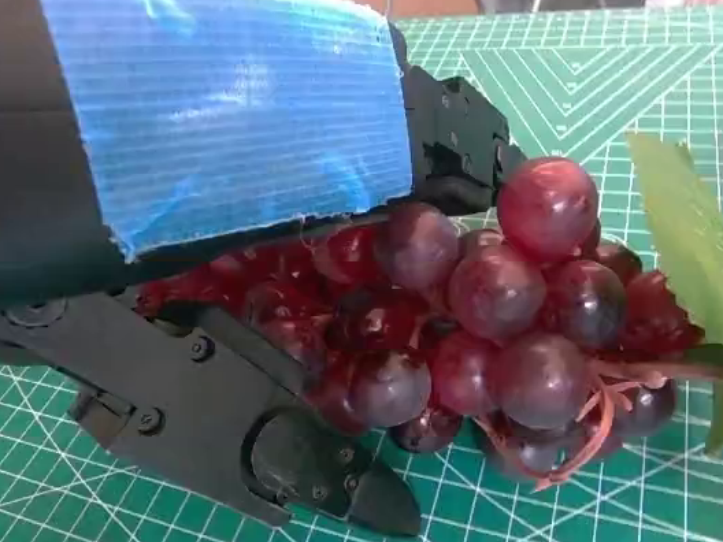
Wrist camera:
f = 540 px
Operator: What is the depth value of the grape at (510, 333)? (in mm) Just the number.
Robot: 104
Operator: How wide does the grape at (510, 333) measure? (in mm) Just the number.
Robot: 19
